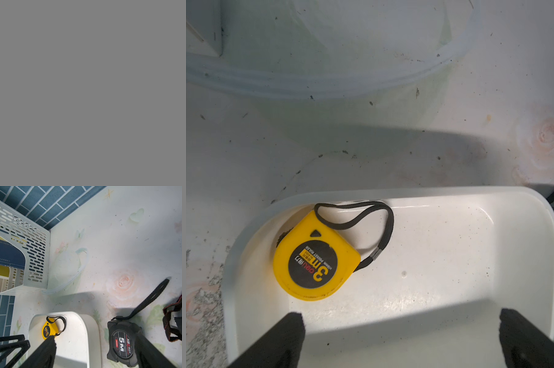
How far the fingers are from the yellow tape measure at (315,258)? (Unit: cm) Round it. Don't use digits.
Nine centimetres.
